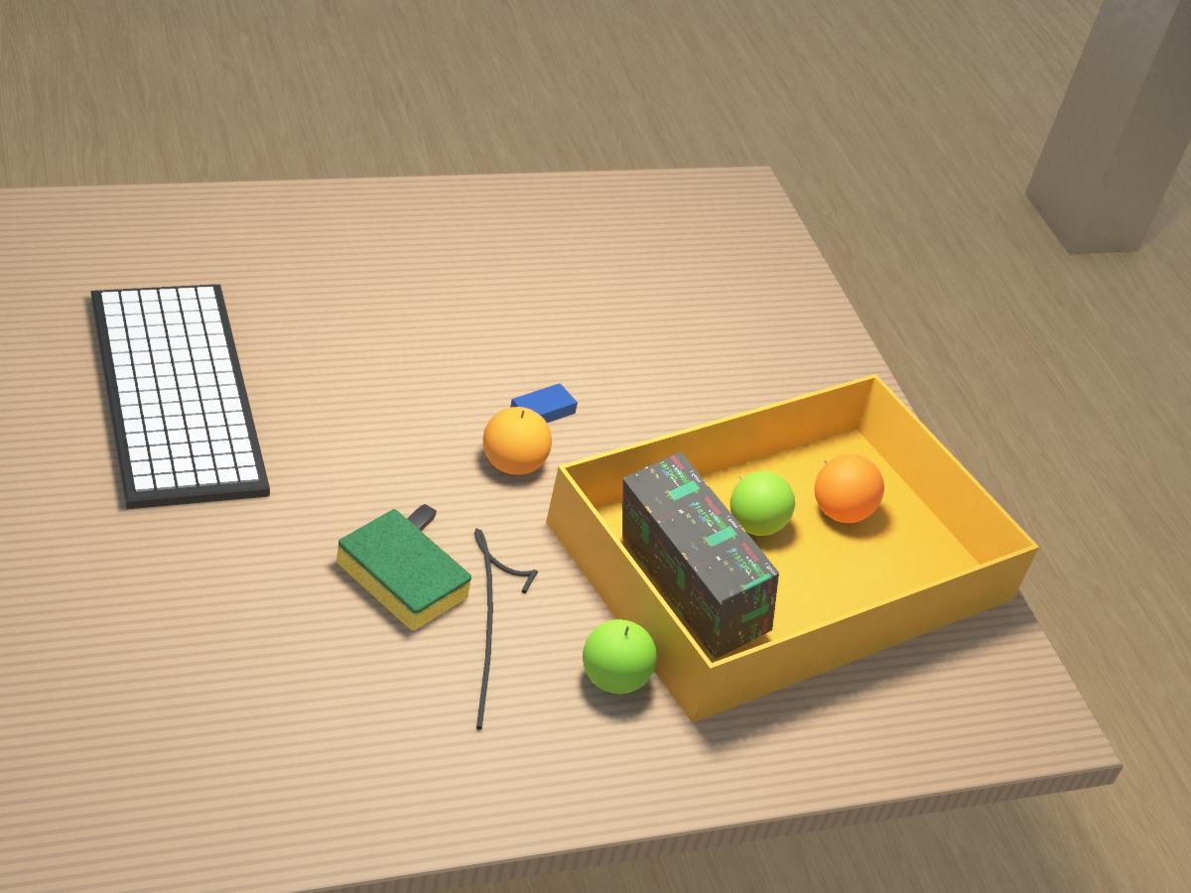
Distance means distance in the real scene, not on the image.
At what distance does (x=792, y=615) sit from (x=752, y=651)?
148 millimetres

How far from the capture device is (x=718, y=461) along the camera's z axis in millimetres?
1817

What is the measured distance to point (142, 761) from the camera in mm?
1465

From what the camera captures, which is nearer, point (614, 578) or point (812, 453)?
point (614, 578)

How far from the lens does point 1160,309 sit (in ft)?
10.718

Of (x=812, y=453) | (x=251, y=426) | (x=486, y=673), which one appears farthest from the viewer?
(x=812, y=453)

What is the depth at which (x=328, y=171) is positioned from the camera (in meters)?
3.136

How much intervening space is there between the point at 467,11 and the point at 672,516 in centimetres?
218.8

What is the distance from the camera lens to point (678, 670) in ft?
5.213

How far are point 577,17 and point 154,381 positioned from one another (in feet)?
6.866

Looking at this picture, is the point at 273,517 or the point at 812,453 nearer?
the point at 273,517

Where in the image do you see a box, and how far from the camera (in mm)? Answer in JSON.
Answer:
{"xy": [699, 555], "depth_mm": 1613}

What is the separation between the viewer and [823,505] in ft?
5.836

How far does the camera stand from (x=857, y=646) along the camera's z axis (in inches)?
65.36

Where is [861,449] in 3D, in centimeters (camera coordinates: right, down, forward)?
(27.6, 0.4, 189.0)

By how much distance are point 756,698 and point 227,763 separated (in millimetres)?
466

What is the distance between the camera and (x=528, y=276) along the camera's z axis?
79.11 inches

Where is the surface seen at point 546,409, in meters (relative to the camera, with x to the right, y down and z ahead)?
(-0.049, -0.037, 1.831)
